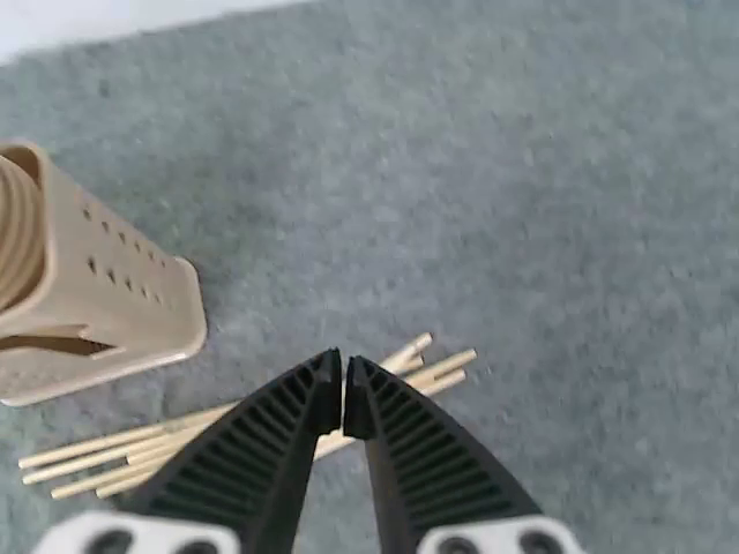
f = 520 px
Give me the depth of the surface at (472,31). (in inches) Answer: 14.7 in
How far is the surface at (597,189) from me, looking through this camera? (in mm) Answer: 339 mm
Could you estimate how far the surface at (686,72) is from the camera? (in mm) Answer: 348 mm
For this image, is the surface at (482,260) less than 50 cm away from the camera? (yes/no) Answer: Yes
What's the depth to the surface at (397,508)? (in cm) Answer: 8.3 cm
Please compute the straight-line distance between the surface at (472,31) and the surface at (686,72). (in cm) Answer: 14.4 cm
